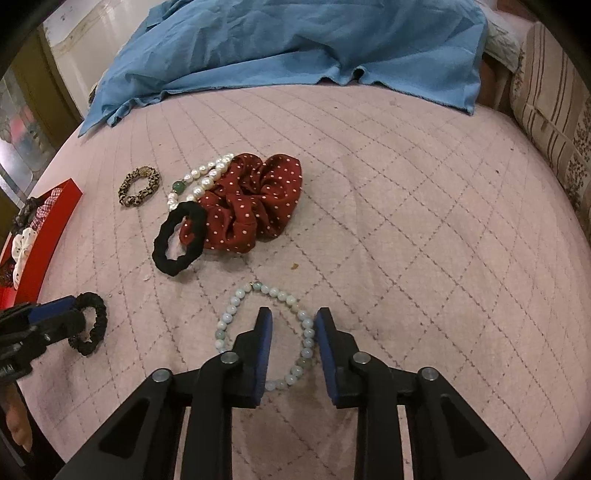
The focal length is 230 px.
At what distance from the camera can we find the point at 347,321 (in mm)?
118

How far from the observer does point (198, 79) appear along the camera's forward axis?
14.13 inches

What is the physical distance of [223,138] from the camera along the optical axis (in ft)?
0.761

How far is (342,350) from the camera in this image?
0.079 metres

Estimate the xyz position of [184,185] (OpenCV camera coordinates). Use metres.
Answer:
(-0.104, -0.053, 0.193)

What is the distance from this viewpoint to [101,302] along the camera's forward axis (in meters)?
0.128

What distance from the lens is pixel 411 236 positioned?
14.4 centimetres

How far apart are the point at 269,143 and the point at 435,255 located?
181 millimetres

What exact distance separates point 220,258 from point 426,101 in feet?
1.226

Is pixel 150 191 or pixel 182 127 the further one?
pixel 182 127

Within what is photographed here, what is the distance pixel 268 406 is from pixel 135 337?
102 millimetres

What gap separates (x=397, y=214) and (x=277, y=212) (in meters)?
0.087

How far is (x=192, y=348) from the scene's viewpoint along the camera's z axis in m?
0.114

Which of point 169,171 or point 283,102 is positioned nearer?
point 169,171

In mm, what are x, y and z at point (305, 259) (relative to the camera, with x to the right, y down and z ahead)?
(7, 12, 143)

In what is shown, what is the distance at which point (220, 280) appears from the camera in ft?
0.457

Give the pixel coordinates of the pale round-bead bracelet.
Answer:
(229, 314)

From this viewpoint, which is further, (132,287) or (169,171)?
(169,171)
